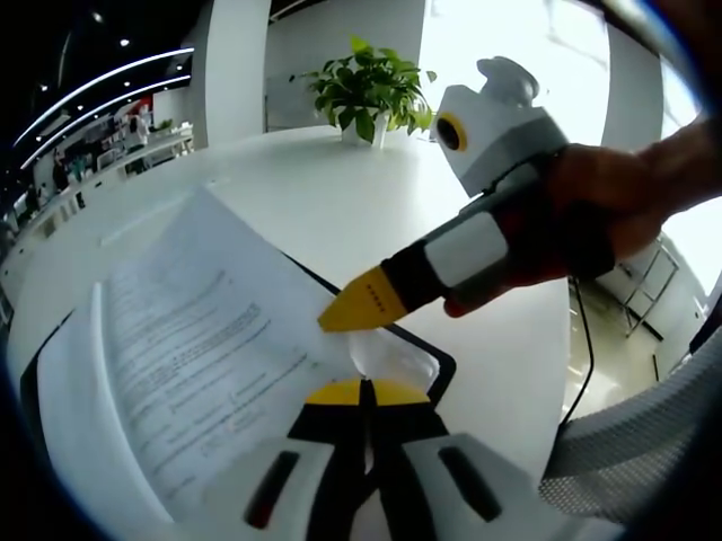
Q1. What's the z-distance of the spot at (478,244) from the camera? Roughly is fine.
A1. 85 millimetres

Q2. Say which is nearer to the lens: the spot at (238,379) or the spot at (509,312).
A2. The spot at (238,379)

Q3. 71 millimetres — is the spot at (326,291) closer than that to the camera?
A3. No

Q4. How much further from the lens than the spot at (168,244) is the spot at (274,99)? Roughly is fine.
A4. 2337 millimetres

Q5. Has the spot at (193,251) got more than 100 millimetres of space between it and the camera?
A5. Yes

